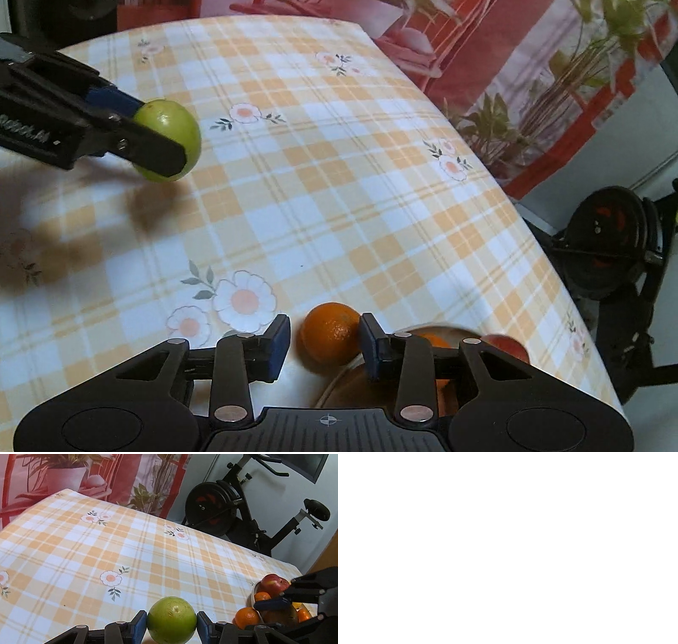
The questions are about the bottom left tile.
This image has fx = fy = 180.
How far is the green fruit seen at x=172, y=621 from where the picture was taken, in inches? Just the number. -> 5.1
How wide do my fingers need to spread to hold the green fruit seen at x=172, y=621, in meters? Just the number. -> 0.040
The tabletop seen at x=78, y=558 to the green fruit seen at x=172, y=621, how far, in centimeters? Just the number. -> 19.1
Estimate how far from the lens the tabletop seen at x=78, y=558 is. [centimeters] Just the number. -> 24.7
